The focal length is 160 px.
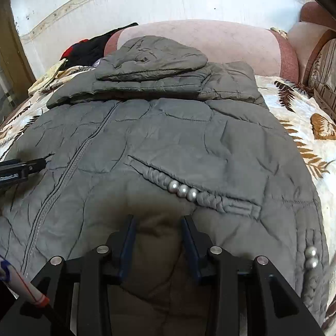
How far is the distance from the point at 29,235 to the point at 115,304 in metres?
0.11

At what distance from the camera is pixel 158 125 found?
0.20m

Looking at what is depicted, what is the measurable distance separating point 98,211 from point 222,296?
113mm

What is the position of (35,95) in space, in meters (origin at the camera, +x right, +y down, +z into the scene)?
(-0.679, -0.401, 0.549)

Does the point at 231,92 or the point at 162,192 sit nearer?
the point at 162,192

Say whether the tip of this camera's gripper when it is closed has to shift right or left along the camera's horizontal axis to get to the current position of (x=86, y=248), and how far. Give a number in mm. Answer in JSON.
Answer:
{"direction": "left", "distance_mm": 56}

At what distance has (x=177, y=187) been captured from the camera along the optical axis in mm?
136

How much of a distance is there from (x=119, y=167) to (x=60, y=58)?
1.12 metres

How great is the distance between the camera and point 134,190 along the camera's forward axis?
13.6cm

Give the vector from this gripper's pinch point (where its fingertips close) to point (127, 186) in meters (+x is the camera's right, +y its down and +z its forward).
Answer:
(-0.030, -0.029, 0.013)

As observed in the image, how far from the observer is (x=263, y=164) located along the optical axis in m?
0.14

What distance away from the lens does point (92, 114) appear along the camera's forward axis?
0.25 m

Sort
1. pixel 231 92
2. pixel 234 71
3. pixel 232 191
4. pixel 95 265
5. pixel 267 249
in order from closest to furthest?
pixel 95 265, pixel 267 249, pixel 232 191, pixel 231 92, pixel 234 71

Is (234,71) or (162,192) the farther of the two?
(234,71)

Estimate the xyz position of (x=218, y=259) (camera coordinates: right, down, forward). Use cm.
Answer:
(2.5, 4.4, 6.5)

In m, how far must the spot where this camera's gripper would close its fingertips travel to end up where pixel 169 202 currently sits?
0.02

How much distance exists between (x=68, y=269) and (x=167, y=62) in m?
0.29

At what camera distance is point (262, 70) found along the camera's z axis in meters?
0.42

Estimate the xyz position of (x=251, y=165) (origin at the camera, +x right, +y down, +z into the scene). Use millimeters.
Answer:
(81, -3, 140)

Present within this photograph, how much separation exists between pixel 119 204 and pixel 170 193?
4.4cm

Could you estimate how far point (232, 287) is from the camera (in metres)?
0.05

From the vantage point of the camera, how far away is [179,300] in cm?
7.7

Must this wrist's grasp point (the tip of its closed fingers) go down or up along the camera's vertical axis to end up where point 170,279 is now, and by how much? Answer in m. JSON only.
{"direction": "down", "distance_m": 0.029}

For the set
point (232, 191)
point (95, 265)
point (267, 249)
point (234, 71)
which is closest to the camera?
point (95, 265)

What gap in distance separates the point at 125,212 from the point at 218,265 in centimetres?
8.3

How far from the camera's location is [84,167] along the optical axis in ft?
0.53

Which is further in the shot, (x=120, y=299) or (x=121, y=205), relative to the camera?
(x=121, y=205)
